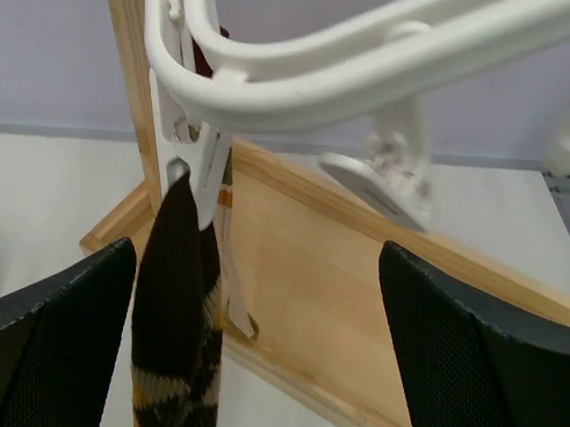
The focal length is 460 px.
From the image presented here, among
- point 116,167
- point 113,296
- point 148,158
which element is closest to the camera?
point 113,296

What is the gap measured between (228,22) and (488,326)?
1.681 feet

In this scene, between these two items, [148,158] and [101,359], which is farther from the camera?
[148,158]

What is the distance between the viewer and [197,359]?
14.5cm

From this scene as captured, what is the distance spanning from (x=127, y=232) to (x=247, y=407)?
236 mm

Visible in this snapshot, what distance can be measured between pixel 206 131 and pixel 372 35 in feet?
0.200

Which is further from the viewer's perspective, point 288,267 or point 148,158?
point 288,267

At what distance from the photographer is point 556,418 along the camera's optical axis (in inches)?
2.52

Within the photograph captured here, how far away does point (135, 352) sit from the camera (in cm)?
14.1

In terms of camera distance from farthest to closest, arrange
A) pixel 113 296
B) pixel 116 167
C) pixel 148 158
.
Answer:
1. pixel 116 167
2. pixel 148 158
3. pixel 113 296

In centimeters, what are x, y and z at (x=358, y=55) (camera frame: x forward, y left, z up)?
(9.6, -1.5, 3.4)

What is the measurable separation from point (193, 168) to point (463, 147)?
628 millimetres

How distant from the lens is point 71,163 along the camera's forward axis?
60.1 centimetres

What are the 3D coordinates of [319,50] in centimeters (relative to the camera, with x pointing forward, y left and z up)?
(9.7, -0.7, 3.5)

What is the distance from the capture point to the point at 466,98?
2.016ft

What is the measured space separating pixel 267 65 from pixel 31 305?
0.071 meters

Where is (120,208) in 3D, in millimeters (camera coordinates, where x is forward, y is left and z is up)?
(505, 186, 6)

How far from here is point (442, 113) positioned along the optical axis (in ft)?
2.080

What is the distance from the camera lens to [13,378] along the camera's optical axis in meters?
0.077

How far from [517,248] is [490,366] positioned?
22.87 inches

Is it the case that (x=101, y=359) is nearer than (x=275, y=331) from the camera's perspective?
Yes

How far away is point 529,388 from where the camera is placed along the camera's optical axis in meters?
0.070

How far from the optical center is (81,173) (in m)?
0.594
